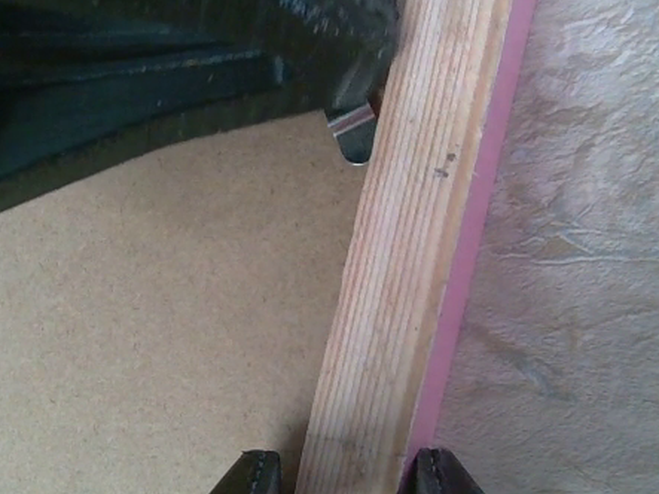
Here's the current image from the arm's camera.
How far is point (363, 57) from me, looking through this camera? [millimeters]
80mm
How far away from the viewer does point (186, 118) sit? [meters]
0.085m
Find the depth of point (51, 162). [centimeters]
8.2cm
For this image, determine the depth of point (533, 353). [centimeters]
9.2cm
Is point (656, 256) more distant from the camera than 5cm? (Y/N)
Y
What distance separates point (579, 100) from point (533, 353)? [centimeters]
4.2cm
